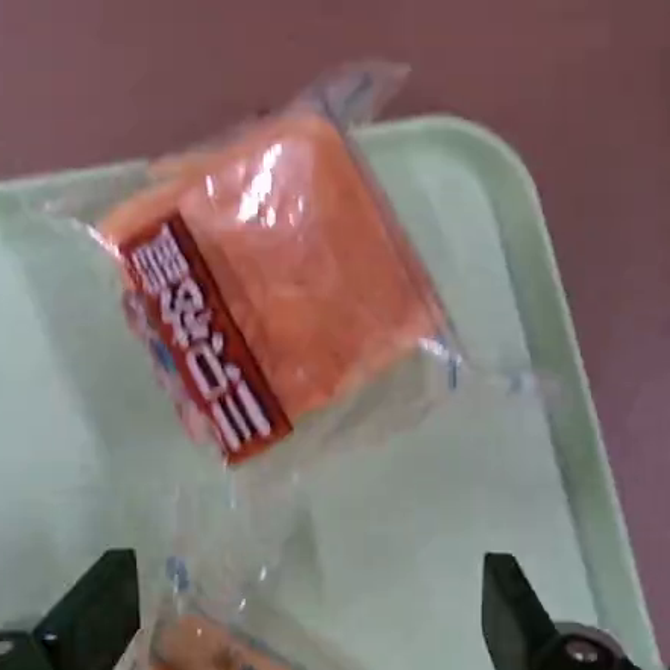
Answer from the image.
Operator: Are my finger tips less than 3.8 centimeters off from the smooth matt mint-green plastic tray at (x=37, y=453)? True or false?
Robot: False
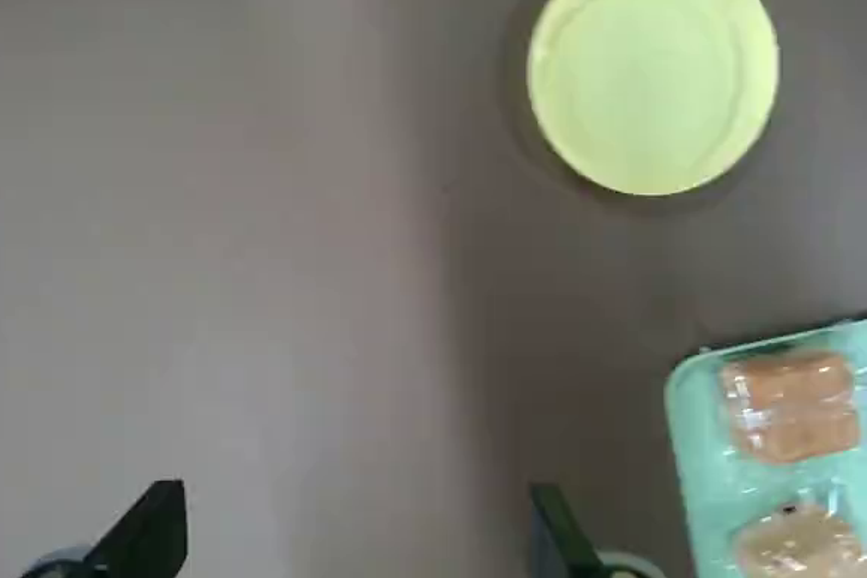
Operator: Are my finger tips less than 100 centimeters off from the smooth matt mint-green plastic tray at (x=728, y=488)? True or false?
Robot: True
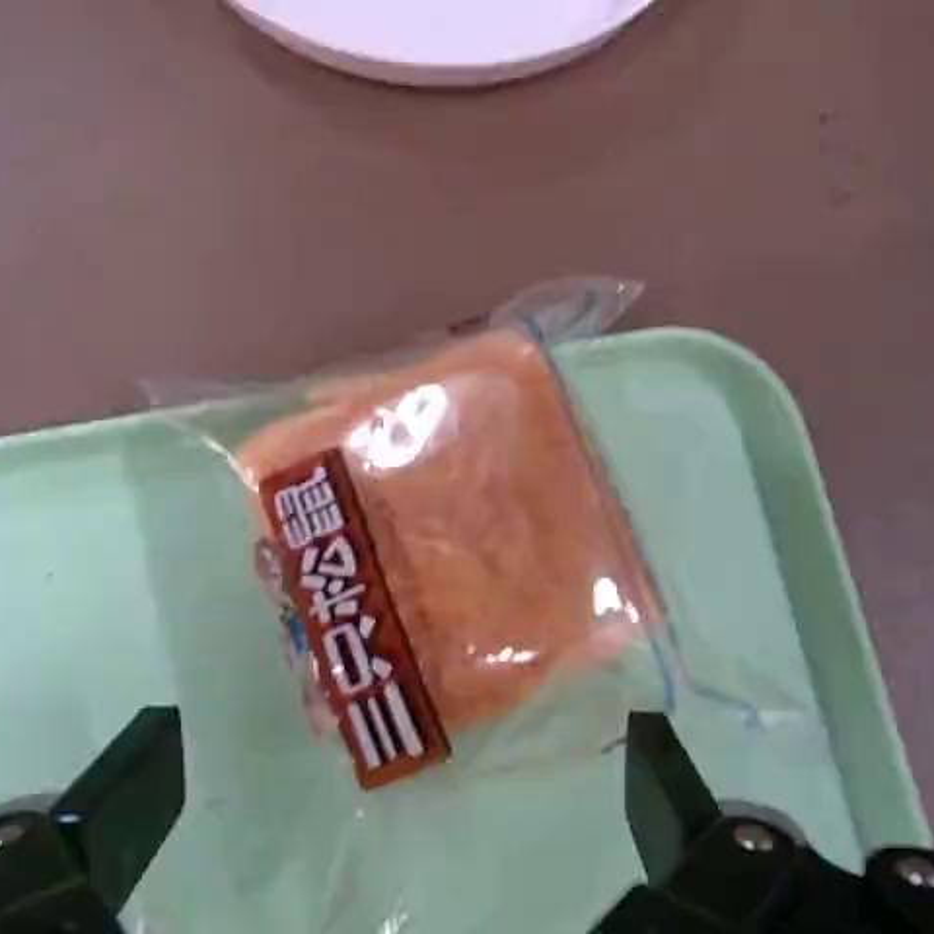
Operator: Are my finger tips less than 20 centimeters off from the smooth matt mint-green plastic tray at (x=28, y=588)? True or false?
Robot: True
